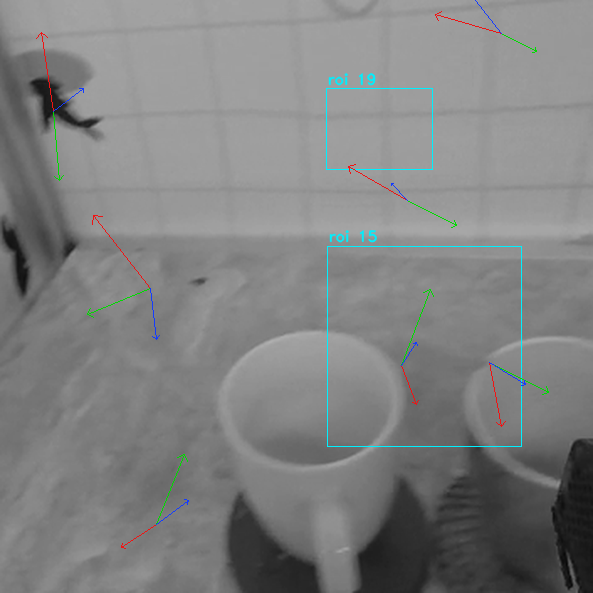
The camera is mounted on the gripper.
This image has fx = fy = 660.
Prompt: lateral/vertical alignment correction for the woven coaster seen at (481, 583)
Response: The offset is 12.2 centimeters right and 22.0 centimeters down.

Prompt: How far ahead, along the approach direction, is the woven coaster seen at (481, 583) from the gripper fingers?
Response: 14.2 centimeters along the approach axis.

